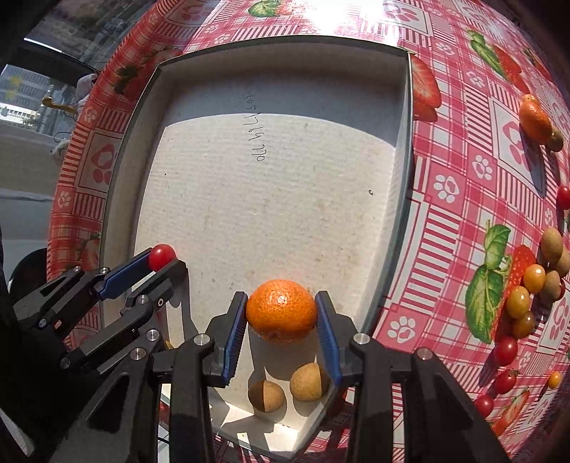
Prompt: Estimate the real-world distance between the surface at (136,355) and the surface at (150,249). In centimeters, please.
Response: 11.0

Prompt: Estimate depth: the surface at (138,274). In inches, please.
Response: 5.5

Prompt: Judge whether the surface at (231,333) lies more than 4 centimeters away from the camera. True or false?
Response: True.

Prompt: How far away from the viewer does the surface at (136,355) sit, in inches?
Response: 2.5

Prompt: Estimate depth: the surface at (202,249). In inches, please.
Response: 5.9

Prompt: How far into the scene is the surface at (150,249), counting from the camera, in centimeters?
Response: 15.3

